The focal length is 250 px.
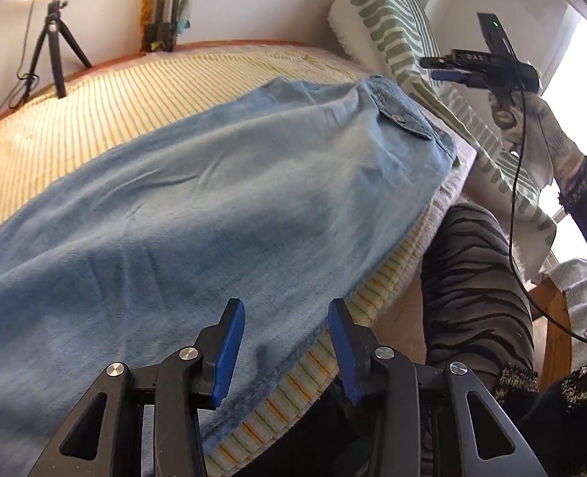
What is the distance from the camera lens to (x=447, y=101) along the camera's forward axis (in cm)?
79.1

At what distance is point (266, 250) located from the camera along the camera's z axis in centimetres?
15.9

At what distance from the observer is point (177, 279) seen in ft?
0.42

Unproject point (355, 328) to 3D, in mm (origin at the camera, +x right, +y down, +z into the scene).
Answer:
(24, 35, 92)

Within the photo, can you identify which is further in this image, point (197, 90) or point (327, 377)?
point (197, 90)

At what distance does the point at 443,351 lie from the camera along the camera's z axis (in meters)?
0.22

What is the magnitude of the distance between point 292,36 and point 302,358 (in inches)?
33.42

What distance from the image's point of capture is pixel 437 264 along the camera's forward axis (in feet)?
0.90

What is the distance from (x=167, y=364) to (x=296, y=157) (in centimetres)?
19.9

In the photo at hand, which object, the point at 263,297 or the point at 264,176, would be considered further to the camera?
the point at 264,176

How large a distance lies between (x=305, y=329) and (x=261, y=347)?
0.091 ft

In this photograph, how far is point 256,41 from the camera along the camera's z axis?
54.8cm

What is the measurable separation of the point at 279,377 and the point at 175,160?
18.8cm

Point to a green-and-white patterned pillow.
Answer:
[378, 19]

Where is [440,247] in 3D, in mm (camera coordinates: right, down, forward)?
(179, 10, 275)

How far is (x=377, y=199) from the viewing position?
0.21 meters

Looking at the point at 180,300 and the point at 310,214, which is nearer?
the point at 180,300

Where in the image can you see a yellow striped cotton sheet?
(98, 102)

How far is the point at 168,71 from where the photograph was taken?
333mm
